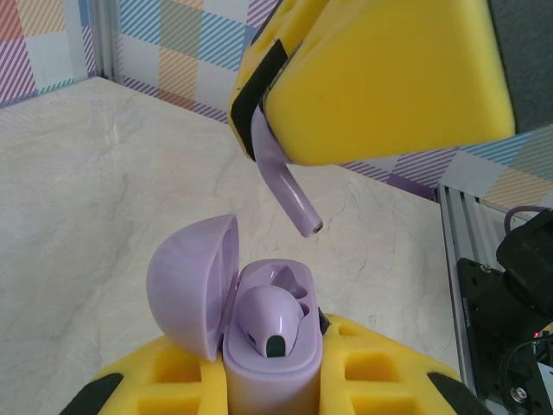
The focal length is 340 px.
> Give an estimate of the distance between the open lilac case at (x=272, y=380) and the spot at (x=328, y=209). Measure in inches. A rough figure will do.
~18in.
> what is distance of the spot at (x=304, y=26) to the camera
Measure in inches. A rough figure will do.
~3in.
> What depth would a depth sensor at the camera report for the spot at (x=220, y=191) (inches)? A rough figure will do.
~19in.
